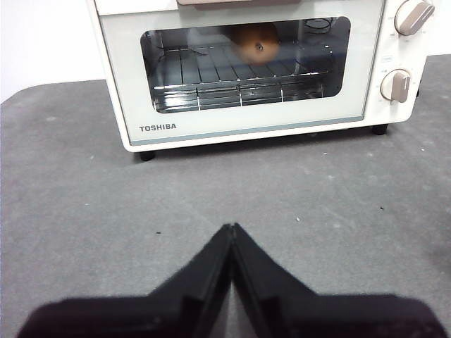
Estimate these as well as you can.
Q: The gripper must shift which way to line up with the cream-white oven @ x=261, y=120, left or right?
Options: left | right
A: right
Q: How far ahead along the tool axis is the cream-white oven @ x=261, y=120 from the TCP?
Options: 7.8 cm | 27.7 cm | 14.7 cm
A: 27.7 cm
